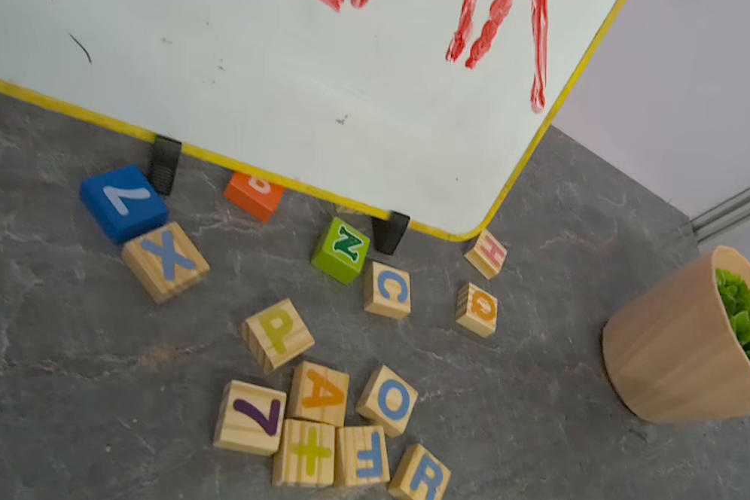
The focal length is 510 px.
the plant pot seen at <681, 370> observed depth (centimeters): 42.1
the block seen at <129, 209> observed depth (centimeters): 25.9
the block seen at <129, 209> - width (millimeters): 31
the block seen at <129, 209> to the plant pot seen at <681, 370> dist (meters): 0.414
